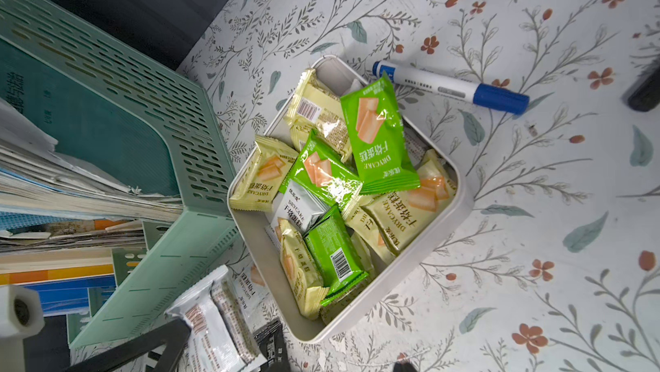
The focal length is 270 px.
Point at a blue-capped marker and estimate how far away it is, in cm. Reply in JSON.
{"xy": [489, 97], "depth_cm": 21.8}
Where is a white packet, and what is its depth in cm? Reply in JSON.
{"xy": [223, 351], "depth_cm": 20.3}
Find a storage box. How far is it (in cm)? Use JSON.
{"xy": [337, 75], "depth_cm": 28.1}
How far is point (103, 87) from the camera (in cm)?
29.7
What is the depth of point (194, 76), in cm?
49.0
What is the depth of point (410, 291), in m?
0.24
